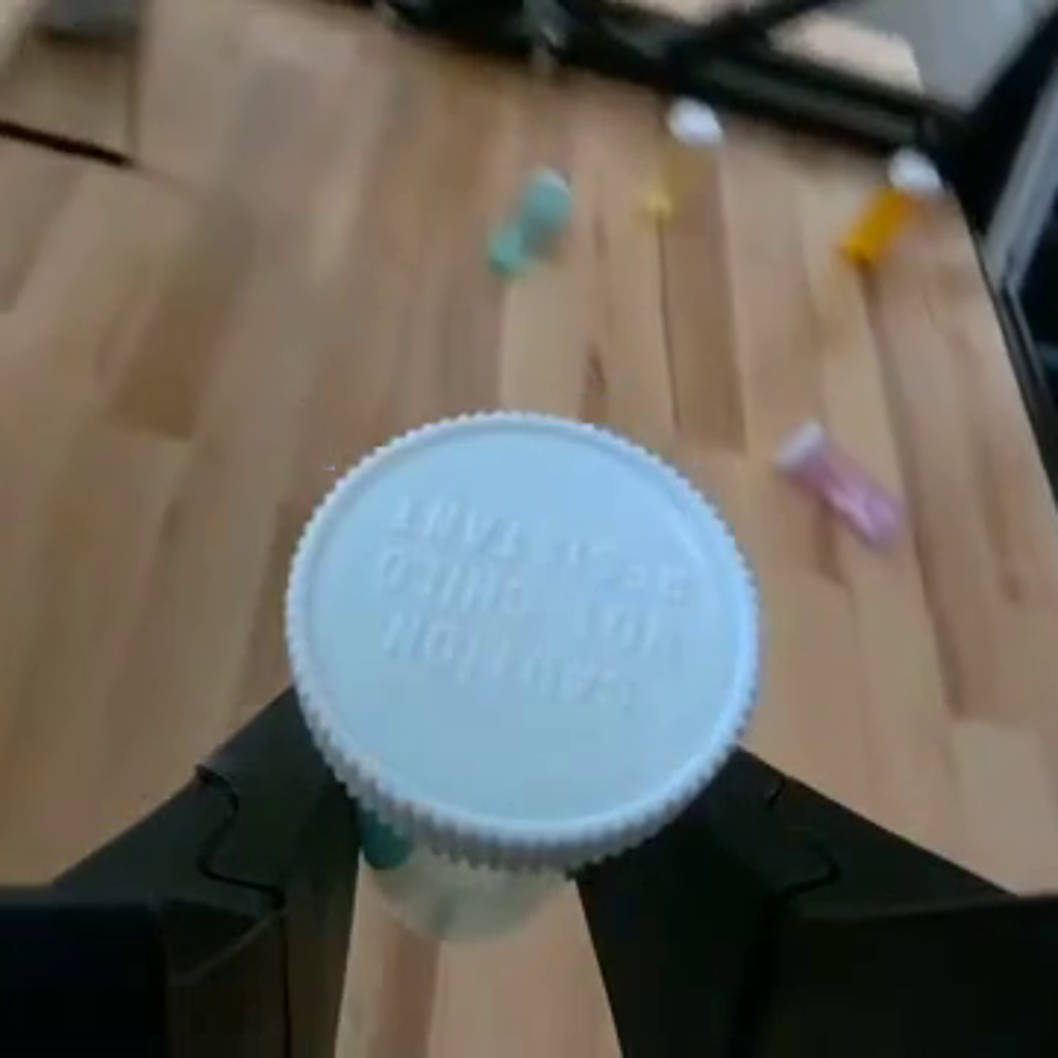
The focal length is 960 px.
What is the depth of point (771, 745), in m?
0.392
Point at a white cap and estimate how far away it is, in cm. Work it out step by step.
Position in the image: (521, 642)
Edge pixels: (289, 642), (756, 642)
Size in pixels = 756 − 289 = 467 px
Real size ≈ 3.2 cm
Depth = focal length × real size / size in pixels = 960 × 3.2 / 467 = 6.6 cm
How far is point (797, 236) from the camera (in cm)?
58.2
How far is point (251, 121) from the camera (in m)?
0.525
